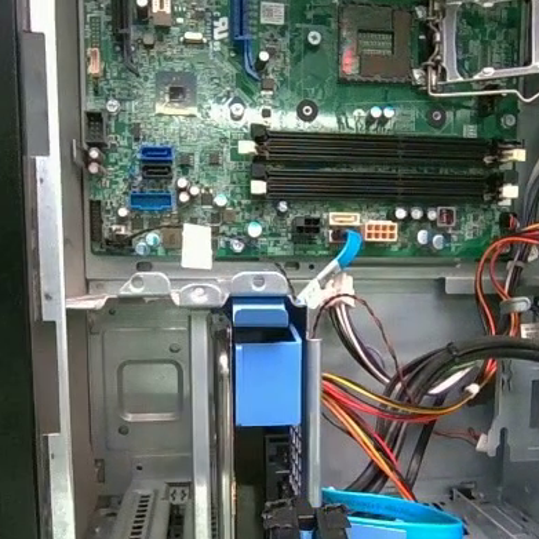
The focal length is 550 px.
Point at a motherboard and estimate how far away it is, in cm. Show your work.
Position in the image: (277, 123)
Opposite edges: (84, 127), (516, 127)
Span in the image = 516 − 84 = 432 px
Actual span ≈ 24.1 cm
Distance = focal length × actual span / span in the image = 550 × 24.1 / 432 = 30.7 cm
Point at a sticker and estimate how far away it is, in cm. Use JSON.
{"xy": [197, 257], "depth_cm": 24.5}
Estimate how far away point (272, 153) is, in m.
0.29
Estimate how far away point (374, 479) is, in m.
0.27
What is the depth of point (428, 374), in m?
0.28
